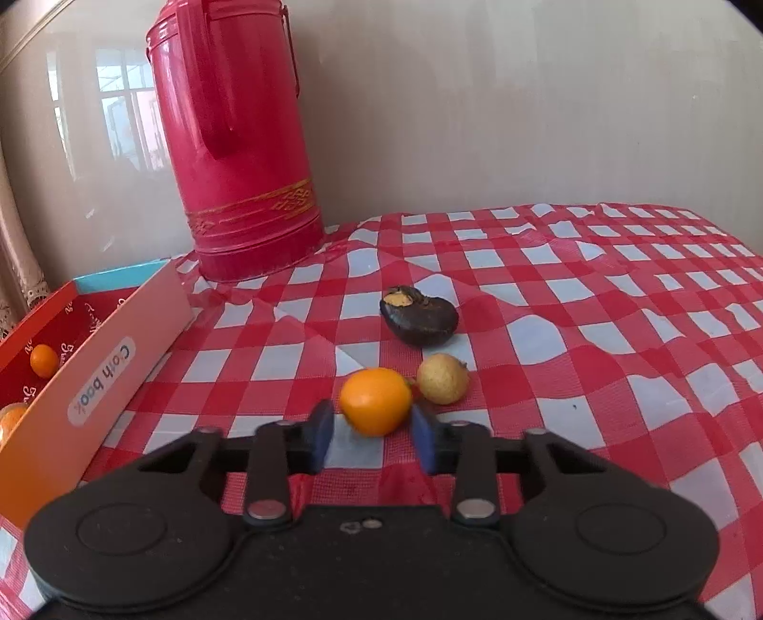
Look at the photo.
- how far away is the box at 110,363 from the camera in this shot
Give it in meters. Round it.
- It's about 0.19 m away.
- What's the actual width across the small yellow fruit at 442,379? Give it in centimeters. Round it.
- Close to 3 cm.
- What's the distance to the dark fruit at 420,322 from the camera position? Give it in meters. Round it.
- It's about 0.20 m away.
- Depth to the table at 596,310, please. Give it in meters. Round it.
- Somewhere near 0.22 m.
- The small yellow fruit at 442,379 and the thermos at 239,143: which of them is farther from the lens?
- I'd go with the thermos.
